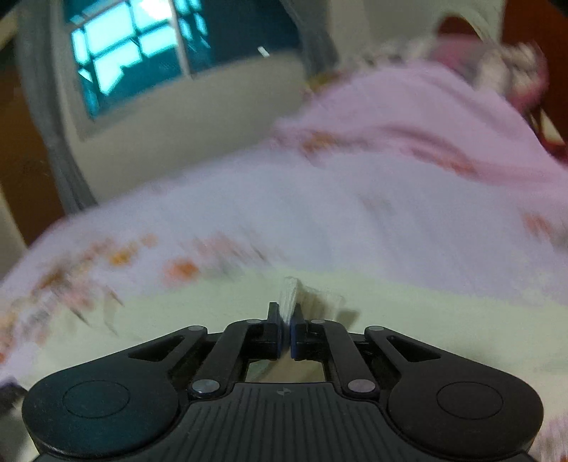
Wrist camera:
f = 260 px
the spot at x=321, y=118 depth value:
566 millimeters.
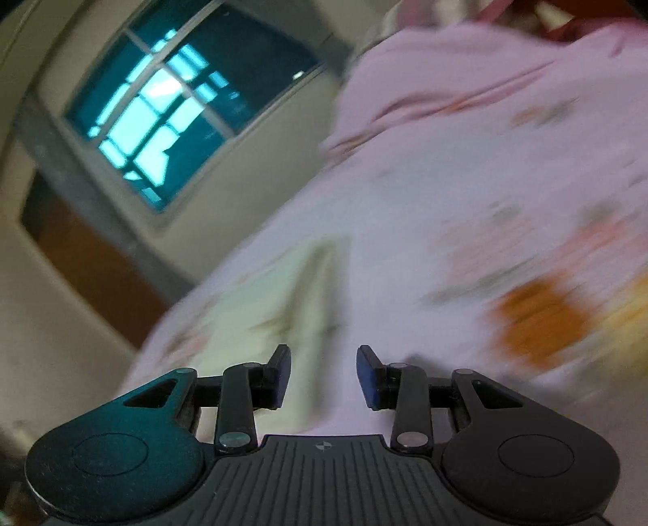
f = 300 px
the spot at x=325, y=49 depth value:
1313 millimeters.
